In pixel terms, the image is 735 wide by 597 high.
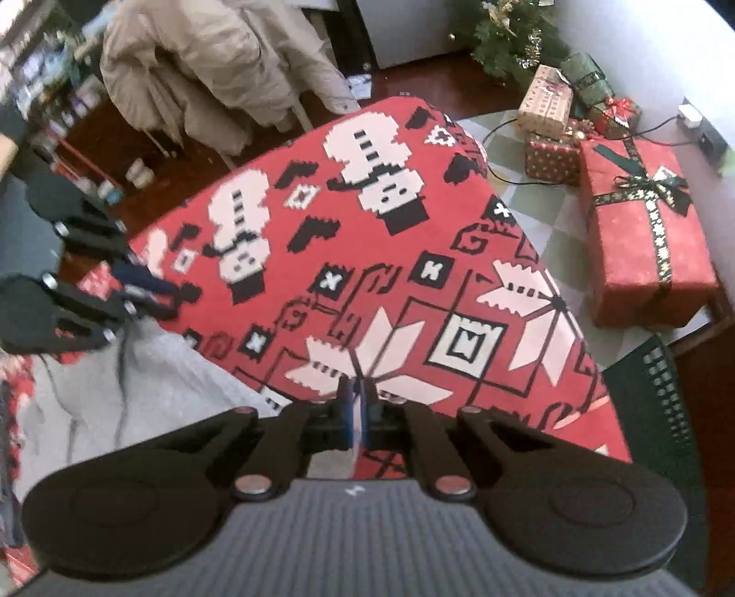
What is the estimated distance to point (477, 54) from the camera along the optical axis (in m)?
0.785

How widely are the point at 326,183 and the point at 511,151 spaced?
2.599 ft

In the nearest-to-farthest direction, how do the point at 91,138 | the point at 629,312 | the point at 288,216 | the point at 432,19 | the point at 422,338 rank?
the point at 422,338, the point at 288,216, the point at 629,312, the point at 432,19, the point at 91,138

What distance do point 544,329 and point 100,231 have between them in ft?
0.999

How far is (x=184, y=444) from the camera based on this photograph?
69mm

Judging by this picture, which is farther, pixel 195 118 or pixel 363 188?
pixel 195 118

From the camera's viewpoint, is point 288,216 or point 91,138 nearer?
point 288,216

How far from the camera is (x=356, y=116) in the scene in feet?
0.976

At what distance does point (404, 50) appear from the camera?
1.056 metres

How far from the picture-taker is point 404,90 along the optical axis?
3.552 feet

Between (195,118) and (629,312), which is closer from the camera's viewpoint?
(629,312)

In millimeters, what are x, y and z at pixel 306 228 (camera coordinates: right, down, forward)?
(-39, -59, 260)

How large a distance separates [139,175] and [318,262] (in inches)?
67.41

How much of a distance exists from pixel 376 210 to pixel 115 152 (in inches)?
70.32

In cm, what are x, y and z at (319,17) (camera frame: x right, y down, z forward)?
(-12.6, -100.7, 87.2)

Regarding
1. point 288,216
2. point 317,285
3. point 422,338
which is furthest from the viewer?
point 288,216

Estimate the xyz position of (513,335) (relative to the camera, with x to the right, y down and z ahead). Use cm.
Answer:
(9.2, 1.8, 18.3)

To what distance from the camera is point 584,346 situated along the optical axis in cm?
16.7

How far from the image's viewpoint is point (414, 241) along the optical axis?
0.227 meters

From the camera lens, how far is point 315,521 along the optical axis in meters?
0.047

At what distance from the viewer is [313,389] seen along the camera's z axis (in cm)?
20.9

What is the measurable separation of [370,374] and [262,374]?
0.252ft

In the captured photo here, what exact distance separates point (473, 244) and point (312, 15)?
47.03 inches
